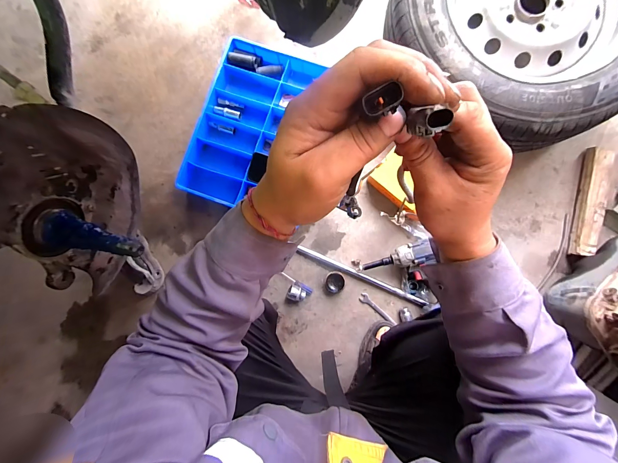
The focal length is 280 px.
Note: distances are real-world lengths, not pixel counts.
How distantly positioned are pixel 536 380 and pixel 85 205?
57.3cm

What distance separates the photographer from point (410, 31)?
2.007ft

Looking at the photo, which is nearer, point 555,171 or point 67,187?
point 67,187

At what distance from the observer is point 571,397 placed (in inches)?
10.76

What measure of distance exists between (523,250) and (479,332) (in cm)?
63.3

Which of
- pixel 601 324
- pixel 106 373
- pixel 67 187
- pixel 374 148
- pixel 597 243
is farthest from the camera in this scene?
pixel 597 243

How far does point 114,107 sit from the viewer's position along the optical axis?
830 millimetres

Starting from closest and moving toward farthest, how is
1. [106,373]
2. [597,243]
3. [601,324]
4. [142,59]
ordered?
[106,373] → [601,324] → [597,243] → [142,59]

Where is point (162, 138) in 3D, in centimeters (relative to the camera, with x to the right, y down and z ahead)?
(-42.9, -27.4, 82.0)

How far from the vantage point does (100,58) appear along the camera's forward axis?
33.05 inches

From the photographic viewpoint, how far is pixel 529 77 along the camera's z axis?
2.055 ft

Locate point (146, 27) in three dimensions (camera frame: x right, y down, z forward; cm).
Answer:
(-48.8, -61.6, 84.0)

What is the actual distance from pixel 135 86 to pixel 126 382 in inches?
34.41

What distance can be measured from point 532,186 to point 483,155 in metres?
0.752

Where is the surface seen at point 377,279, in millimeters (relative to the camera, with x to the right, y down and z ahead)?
(189, 132, 776)

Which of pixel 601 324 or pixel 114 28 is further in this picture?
pixel 114 28

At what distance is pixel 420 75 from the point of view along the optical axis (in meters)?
0.137

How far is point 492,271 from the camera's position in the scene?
24.8 centimetres

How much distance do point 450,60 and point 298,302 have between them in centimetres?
68.3

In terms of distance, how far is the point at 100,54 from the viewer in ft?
2.760

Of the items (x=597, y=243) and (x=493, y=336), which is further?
(x=597, y=243)

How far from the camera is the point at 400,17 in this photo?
2.056 ft

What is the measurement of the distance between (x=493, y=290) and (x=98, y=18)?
1.208 meters
